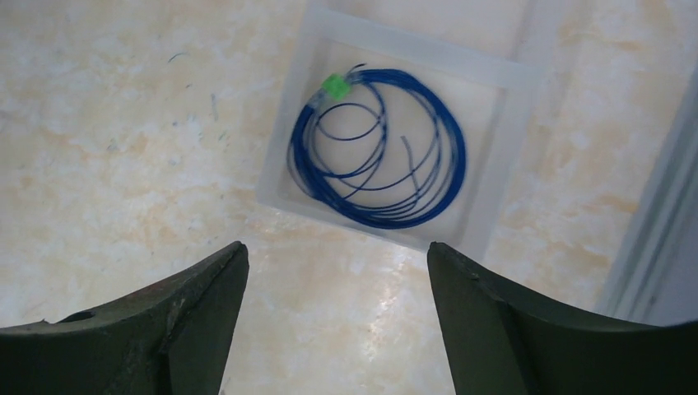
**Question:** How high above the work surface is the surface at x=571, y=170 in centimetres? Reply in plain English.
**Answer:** It's 0.0 cm up.

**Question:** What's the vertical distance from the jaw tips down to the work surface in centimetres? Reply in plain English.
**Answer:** The tips are 16.3 cm up.

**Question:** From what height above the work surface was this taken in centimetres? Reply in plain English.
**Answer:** It's 31.0 cm up.

